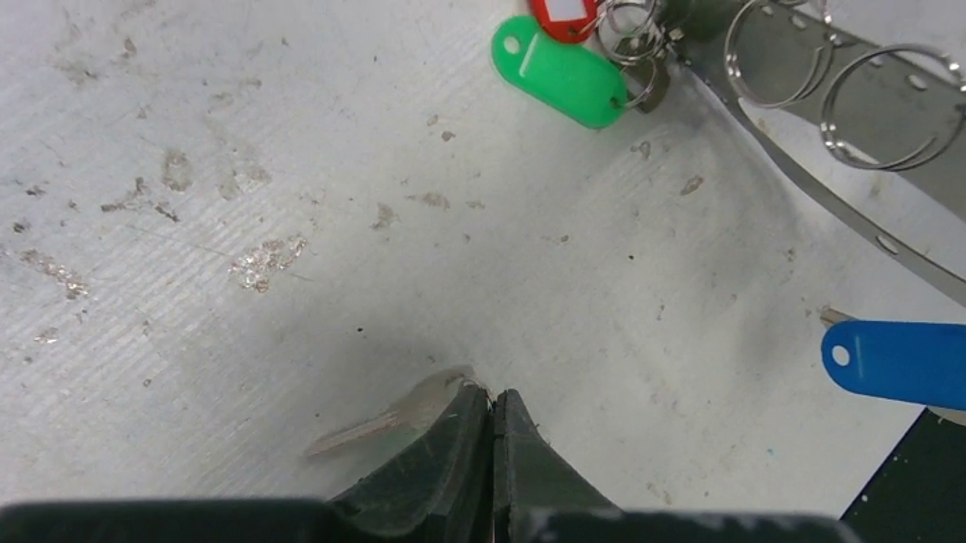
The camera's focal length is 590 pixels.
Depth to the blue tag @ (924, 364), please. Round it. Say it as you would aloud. fifteen centimetres
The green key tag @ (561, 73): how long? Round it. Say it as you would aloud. five centimetres
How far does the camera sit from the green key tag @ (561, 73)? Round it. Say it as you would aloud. nineteen centimetres
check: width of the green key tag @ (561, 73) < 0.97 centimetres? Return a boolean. false
